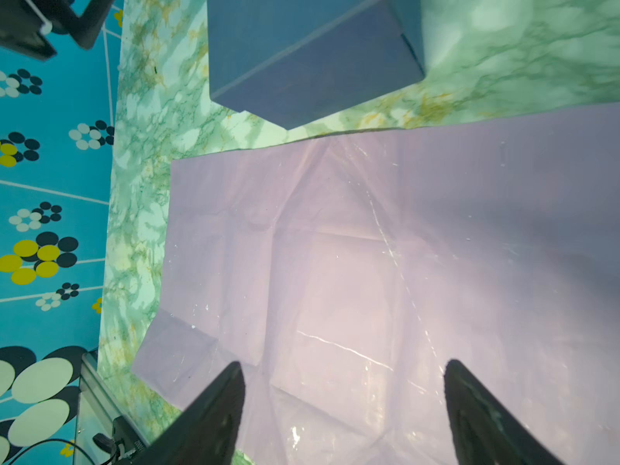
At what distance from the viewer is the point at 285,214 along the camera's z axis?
0.243m

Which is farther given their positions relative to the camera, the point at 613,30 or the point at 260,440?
the point at 260,440

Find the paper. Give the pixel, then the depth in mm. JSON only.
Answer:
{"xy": [333, 282], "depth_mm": 207}

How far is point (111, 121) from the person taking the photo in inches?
23.47

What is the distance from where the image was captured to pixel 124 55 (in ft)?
1.654

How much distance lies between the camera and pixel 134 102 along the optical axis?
1.552 ft

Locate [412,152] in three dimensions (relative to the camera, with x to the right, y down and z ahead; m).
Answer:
(0.071, -0.051, 0.168)

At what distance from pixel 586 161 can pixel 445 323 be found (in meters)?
0.110

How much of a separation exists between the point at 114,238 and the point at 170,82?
29.2cm

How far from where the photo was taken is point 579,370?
0.112m

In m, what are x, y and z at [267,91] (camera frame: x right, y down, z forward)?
(-0.026, -0.089, 0.177)

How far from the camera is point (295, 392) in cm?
23.2

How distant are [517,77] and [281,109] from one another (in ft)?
0.508

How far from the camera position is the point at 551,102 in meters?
0.119

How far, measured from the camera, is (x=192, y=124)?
353 mm

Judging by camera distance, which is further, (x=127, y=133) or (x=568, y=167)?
(x=127, y=133)

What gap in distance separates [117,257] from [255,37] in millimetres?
493
